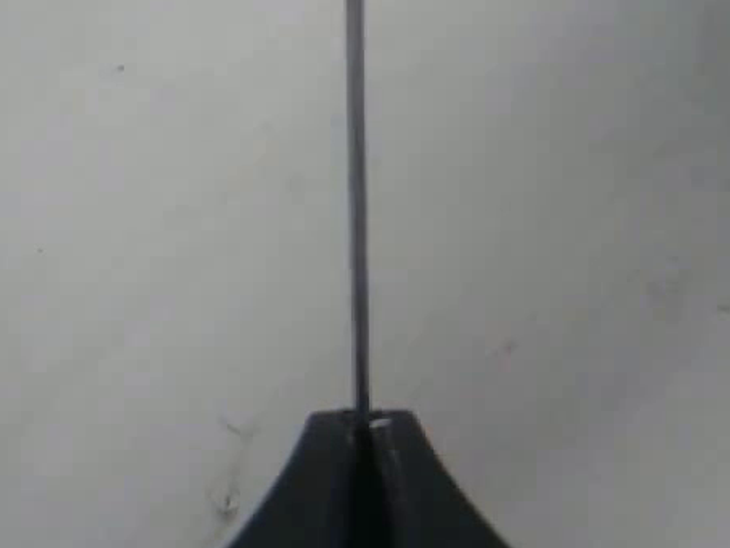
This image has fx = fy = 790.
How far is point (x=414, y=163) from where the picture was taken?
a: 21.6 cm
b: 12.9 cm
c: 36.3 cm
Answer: a
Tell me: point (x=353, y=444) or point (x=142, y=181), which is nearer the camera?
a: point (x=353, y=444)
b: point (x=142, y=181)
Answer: a
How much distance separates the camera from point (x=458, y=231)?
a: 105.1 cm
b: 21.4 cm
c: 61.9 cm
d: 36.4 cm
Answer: b
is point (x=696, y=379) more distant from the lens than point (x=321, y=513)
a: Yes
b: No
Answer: a
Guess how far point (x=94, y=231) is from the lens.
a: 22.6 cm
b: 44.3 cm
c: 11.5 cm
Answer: a
